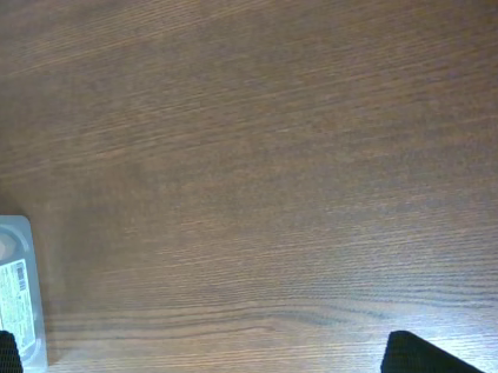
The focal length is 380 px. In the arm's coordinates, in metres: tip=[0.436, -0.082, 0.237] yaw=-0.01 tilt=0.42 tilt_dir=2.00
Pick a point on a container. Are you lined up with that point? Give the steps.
Container: at (2, 292)
Where the gripper would land: (251, 237)
Error right in the image ≈ -0.202 m
Error up in the image ≈ -0.045 m
Image right, in the arm's axes = (cos(yaw), sin(yaw)) = (cos(-0.01), sin(-0.01)) = (1.000, -0.010)
Image up, in the arm's axes = (-sin(yaw), cos(yaw)) = (0.010, 1.000)
Move = error right × image right + error up × image up = -0.202 × (1.000, -0.010) + (-0.045) × (0.010, 1.000) = (-0.202, -0.043) m
Target = tip + move = (0.436, -0.082) + (-0.202, -0.043) = (0.234, -0.125) m
Distance to move = √((-0.202)² + (-0.043)²) = 0.207 m
Lined up (within 0.02 m)? 0.207 ≥ 0.02, so no
